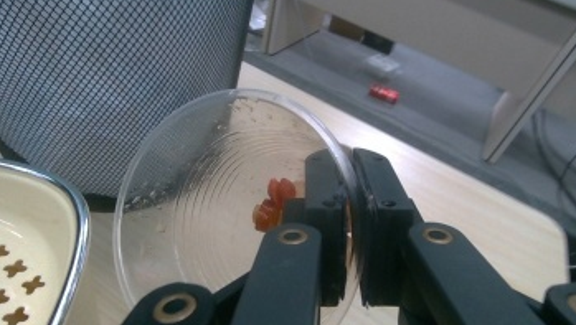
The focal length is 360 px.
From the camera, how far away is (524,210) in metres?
0.389

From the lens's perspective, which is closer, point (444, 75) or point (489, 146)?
point (489, 146)

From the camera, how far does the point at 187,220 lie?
162 millimetres

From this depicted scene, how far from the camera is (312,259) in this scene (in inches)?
2.55

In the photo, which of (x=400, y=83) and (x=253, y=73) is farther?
(x=400, y=83)

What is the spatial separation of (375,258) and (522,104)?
1564 mm

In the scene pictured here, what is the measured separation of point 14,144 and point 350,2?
57.97 inches

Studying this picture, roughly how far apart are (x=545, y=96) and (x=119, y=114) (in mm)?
1500

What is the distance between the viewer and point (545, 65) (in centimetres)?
122.3

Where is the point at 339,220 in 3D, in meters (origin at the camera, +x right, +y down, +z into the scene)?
(0.012, 0.013, 0.080)

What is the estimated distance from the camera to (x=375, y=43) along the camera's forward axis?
2102 millimetres

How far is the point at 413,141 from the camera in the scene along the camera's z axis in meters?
1.539

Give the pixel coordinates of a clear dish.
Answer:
(208,195)

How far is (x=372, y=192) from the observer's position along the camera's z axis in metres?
0.083

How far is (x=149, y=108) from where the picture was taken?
24.2 centimetres

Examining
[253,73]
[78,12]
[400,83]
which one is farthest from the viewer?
[400,83]

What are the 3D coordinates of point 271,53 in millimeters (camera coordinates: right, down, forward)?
(-81, -555, 1819)

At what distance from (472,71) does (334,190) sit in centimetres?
152.0
